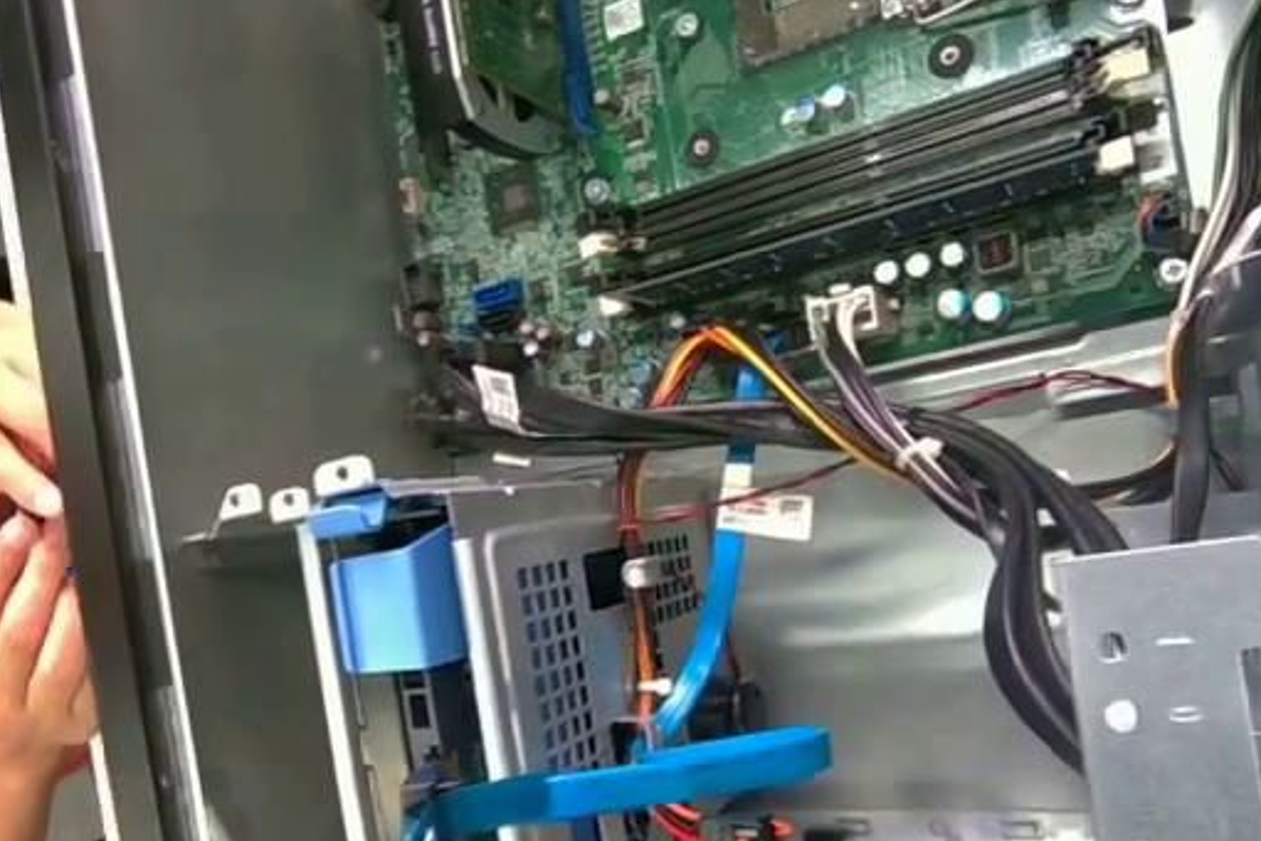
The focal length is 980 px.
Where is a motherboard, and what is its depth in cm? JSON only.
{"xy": [662, 134], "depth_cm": 32.1}
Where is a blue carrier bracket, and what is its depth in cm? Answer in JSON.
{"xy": [721, 768], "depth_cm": 17.8}
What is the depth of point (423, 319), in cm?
36.6
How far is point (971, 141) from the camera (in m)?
0.264
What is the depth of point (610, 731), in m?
0.261
